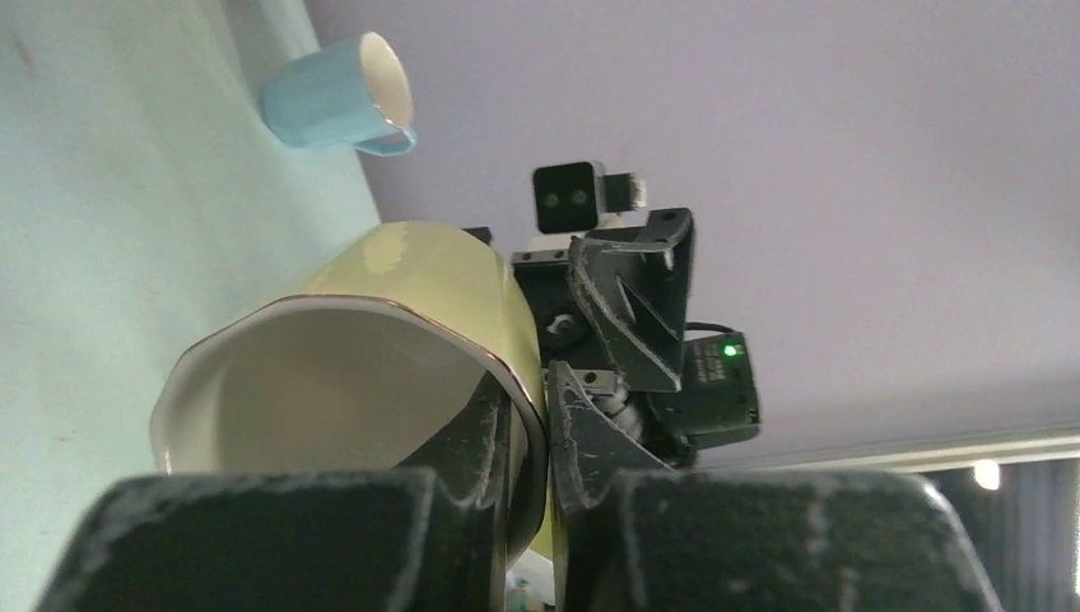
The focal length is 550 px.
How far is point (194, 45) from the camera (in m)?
0.416
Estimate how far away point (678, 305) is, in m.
0.245
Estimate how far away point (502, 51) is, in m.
0.600
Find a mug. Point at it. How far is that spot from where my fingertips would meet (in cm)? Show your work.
Where the fingertips would meet: at (537, 373), depth ~ 14.9 cm
Mug: at (335, 96), depth ~ 45.0 cm
Forward = object depth - fingertip depth = 45.0 - 14.9 = 30.1 cm
Right of the fingertips ~ -17.0 cm
Down from the fingertips ~ -19.3 cm
Total distance = sqrt(forward**2 + right**2 + down**2) = sqrt(30.1**2 + (-17.0)**2 + (-19.3)**2) = 39.6 cm
